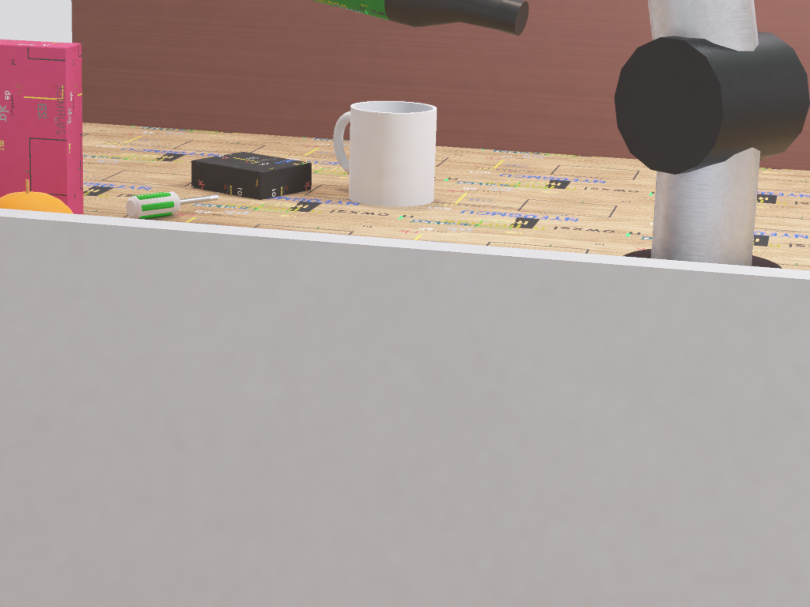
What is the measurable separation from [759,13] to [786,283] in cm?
120.0

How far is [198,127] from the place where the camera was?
7.341 feet

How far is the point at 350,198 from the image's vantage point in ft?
6.031

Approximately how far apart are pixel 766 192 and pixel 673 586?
104.2 cm

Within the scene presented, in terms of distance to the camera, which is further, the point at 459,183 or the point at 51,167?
the point at 459,183

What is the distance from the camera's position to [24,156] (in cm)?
153.3

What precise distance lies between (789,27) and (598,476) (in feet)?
3.957

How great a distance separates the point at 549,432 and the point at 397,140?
34.05 inches

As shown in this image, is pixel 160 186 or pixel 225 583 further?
pixel 160 186

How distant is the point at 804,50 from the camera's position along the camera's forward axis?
2.060 meters

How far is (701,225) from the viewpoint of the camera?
1395 millimetres

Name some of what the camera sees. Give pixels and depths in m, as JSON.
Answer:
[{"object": "mug", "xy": [389, 152], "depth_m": 1.799}]

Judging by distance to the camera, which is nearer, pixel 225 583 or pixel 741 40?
pixel 225 583

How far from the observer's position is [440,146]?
2175 mm

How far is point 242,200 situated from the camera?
1.821m

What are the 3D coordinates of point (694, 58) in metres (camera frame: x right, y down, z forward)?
(0.209, -0.177, 1.349)

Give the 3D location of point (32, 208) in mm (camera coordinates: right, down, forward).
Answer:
(-282, -72, 1416)

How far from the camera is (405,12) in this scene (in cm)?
160.6
